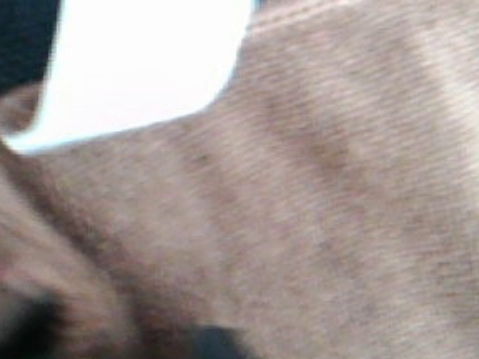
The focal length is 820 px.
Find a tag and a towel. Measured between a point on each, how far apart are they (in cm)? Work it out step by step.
Tag: at (133, 37), depth ≈ 11.2 cm
Towel: at (424, 230), depth ≈ 13.1 cm
Offset across the image ≈ 5.4 cm
Depth offset = 13.1 - 11.2 = 1.9 cm
Total distance = √(offset across the image² + depth offset²) = √(5.4² + 1.9²) = 5.7 cm
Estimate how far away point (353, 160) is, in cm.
12.7
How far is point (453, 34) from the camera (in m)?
0.13
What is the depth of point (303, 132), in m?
0.12
